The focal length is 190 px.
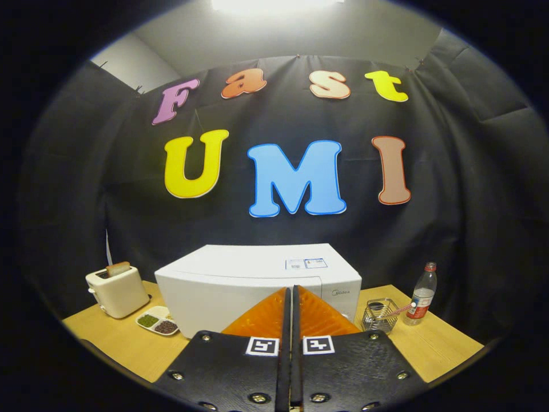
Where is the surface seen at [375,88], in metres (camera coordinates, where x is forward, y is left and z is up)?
(0.616, -0.453, 0.652)

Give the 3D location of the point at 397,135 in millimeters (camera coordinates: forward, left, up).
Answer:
(586, -486, 335)

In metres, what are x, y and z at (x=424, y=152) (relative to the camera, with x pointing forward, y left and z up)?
(0.552, -0.602, 0.263)

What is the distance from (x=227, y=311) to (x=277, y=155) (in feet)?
1.86

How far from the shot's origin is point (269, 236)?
633 mm

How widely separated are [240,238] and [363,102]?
81.4cm

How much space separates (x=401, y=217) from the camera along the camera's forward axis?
22.20 inches

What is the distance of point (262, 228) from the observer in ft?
2.09

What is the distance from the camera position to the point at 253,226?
642mm

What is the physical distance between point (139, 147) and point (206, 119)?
40.3 centimetres

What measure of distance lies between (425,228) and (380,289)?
0.32 metres

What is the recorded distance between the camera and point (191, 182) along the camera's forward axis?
26.76 inches

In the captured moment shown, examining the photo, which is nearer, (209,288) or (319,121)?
(209,288)

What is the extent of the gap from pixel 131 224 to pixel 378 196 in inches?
42.01

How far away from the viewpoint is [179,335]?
33.5cm

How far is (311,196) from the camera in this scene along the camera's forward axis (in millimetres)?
619

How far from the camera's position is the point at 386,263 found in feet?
1.86

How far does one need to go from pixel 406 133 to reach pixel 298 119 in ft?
1.50

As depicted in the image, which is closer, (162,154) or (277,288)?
(277,288)

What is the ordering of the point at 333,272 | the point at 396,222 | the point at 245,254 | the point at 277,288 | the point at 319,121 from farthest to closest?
the point at 319,121, the point at 396,222, the point at 245,254, the point at 333,272, the point at 277,288

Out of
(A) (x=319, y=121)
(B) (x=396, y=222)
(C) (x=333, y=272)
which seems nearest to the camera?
(C) (x=333, y=272)

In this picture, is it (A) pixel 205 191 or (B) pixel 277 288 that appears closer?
(B) pixel 277 288

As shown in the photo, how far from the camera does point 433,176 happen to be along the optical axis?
530 millimetres
